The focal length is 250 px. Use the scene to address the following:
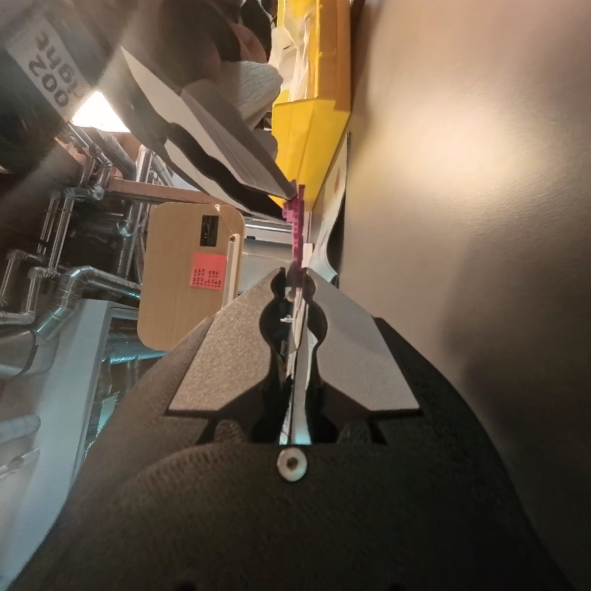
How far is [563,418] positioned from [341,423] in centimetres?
6.0

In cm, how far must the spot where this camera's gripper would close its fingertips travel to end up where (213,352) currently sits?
8.4

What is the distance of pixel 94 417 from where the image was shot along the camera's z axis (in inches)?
120.93

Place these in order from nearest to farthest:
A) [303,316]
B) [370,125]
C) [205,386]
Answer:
[205,386]
[370,125]
[303,316]

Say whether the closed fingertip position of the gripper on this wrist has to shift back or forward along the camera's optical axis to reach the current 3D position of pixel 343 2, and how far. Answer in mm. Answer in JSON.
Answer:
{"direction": "forward", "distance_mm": 186}

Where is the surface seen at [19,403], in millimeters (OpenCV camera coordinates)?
(-2683, 1046, 2411)

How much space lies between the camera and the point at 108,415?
10.944 ft

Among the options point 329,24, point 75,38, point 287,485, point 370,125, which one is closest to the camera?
point 287,485

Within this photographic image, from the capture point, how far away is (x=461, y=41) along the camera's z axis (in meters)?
0.13

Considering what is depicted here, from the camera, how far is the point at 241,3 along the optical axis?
0.513ft

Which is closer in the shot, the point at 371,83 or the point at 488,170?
the point at 488,170

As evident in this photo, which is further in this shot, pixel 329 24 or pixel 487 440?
pixel 329 24

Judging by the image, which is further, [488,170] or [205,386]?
[488,170]

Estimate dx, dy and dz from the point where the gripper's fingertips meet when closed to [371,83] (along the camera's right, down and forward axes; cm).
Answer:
(7.9, -20.8, 10.9)

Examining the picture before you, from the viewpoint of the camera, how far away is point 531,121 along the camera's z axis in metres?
0.09

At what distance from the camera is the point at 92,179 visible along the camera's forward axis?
2711 mm

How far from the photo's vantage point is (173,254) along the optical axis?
1.864 ft

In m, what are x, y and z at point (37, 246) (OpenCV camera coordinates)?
(-2.677, -0.512, 2.569)

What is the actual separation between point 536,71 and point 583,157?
4.2 centimetres

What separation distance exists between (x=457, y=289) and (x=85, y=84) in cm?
25.2

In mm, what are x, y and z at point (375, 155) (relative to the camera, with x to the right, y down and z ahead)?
(73, -127, 226)

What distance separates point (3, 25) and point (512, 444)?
278 mm

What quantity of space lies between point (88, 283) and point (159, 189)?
130.4 centimetres

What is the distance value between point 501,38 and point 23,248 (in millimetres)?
3668

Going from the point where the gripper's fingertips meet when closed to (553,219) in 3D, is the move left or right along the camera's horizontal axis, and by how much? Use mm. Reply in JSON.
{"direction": "right", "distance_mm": 79}

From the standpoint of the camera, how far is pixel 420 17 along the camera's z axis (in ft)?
0.56

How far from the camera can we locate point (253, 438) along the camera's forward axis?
340 millimetres
